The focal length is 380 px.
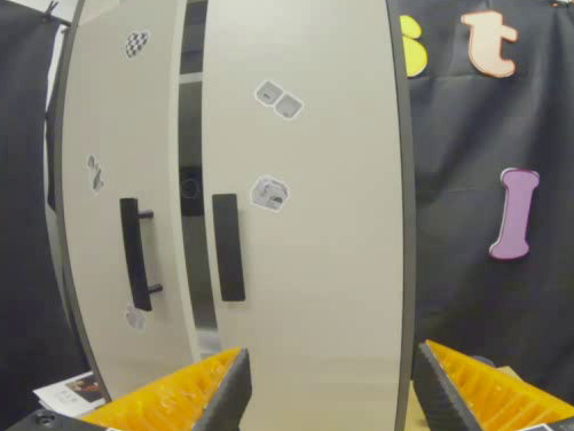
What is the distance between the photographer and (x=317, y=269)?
479 mm

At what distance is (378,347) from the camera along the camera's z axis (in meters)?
0.503

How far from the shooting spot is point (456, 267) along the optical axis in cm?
103.2

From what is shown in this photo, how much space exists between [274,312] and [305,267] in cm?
8.5

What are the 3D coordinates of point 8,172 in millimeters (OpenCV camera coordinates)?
(-976, -159, 997)

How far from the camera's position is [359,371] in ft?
1.663

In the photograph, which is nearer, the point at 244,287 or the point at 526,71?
the point at 244,287

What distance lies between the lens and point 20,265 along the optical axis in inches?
40.57

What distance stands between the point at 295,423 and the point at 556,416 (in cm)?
56.7

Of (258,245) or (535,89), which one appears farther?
(535,89)

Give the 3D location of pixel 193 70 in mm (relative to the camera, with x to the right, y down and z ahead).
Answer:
(-138, -232, 476)

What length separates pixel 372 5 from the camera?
43.6 centimetres

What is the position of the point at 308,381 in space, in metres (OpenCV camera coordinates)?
(0.028, 0.286, 0.508)

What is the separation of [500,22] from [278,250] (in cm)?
113.2

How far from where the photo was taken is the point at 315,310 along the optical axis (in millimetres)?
488

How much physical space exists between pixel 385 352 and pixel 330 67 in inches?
18.46

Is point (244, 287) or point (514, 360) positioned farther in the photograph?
point (514, 360)

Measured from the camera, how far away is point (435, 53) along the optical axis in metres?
0.978

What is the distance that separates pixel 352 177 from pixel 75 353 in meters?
1.292

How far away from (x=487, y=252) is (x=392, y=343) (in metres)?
0.688

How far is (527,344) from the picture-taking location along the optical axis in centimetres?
99.6
